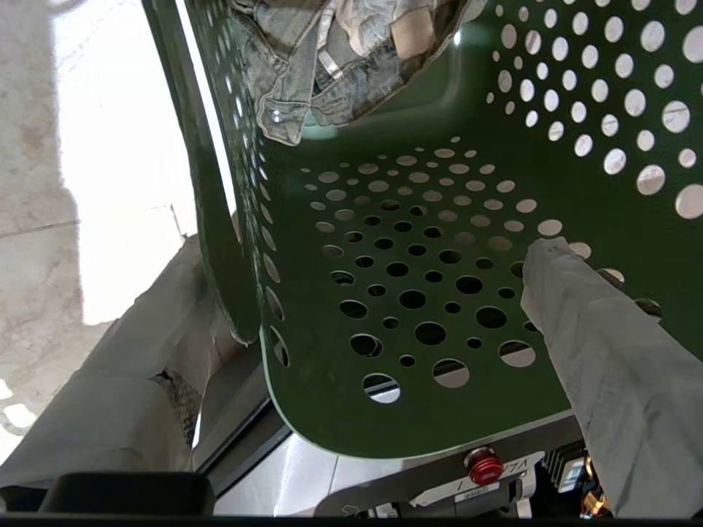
Point [328, 71] is less than 80 cm from camera, true? Reply YES or NO. YES.
How far does point [657, 157] lie from the point of view of this shot in centimeters? Reply in plain English. The camera's distance to point [657, 157] comes out to 27.0 cm.
Between point [406, 204] and the perforated wall at [425, 219], what's the distance in centimeters? Reply in plain English. Measured point to point, point [406, 204] and the perforated wall at [425, 219] are 2.4 cm apart.
Guess how far point [696, 142] is from the lens. Measure in centimeters. Reply in plain English. Point [696, 142] appears at a camera distance of 25.2 cm.
depth of the perforated wall at [425, 219]
Measure in centimeters. Reply in plain English. The perforated wall at [425, 219] is at a depth of 32.5 cm.
How far is point [683, 259] from where the picture was taken in centimeters? Reply in plain English. The camera's distance to point [683, 259] comes out to 24.4 cm.
How far is point [410, 476] from point [657, 157] in centimeters? Reply in plain English. Point [410, 476] and point [657, 157] sit about 27.5 cm from each other.
